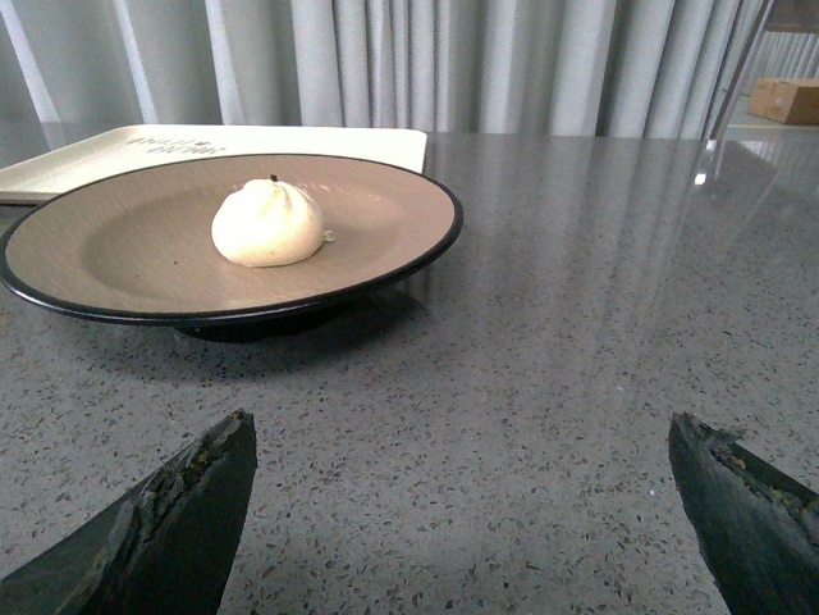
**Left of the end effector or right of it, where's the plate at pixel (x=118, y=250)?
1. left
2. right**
1. left

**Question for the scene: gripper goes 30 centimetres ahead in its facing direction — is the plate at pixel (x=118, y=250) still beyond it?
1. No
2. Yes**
1. No

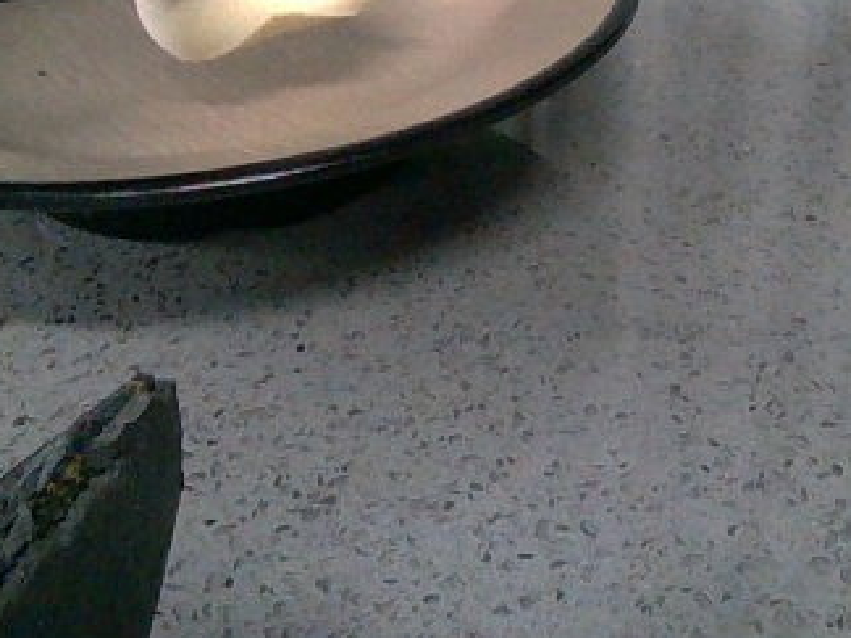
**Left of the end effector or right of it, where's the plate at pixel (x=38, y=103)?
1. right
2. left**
2. left

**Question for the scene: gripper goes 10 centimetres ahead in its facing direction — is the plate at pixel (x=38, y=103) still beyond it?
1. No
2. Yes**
2. Yes

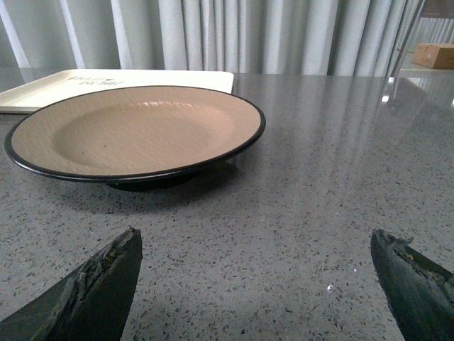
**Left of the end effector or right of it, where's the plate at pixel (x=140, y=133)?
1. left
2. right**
1. left

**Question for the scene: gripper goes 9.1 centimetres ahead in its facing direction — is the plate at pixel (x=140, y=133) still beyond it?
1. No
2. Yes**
2. Yes

